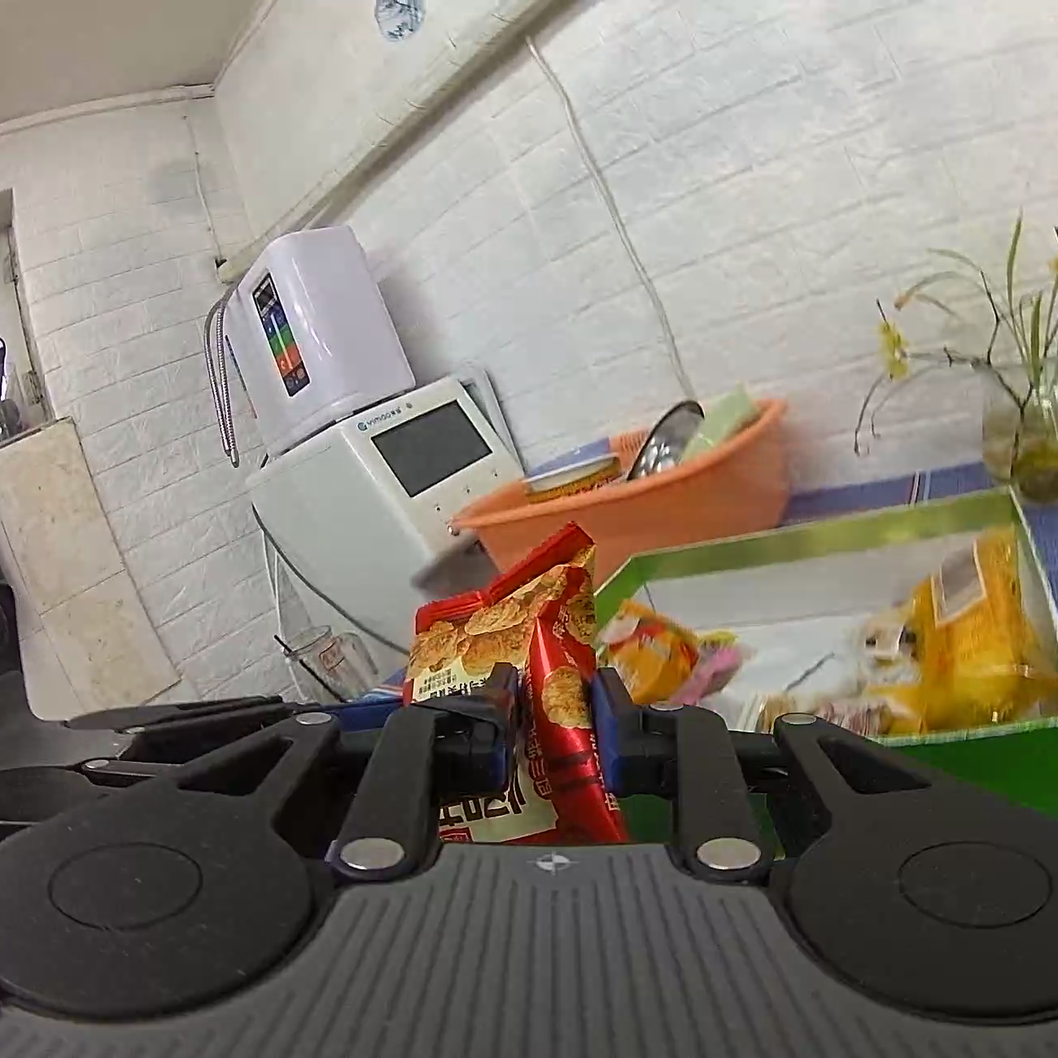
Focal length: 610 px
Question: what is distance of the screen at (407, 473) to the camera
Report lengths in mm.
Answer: Estimated at 750 mm.

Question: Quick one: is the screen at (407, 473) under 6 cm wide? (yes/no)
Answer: No

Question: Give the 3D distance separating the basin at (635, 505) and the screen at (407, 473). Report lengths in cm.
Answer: Straight line: 38.0 cm.

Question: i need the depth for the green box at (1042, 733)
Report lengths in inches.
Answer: Maybe 5.3 in.

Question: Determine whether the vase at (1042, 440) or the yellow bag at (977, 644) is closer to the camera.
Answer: That's the yellow bag.

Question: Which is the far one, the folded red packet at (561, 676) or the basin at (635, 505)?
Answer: The basin is deeper.

